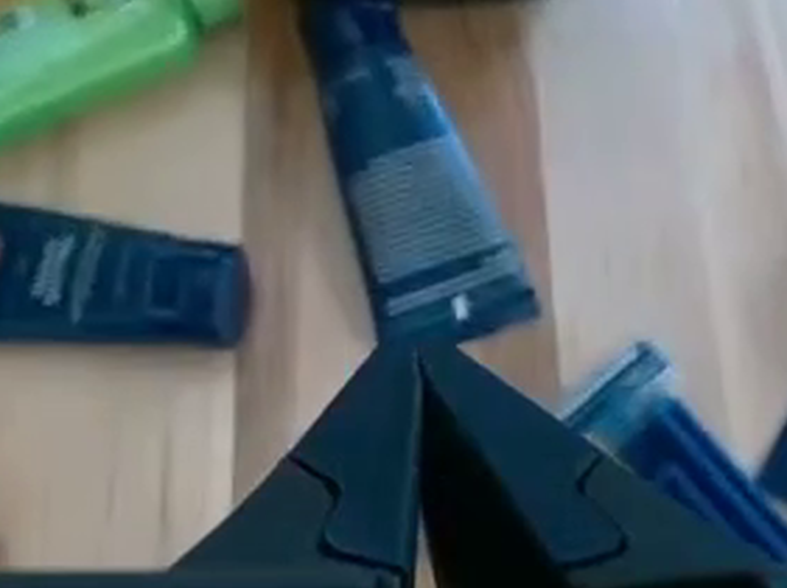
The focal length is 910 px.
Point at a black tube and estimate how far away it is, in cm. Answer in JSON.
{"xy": [65, 275], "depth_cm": 23.4}
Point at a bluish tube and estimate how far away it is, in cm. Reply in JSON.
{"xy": [410, 205], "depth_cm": 24.4}
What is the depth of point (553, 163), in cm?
26.5
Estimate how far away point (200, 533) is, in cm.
23.1
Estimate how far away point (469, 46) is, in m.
0.278
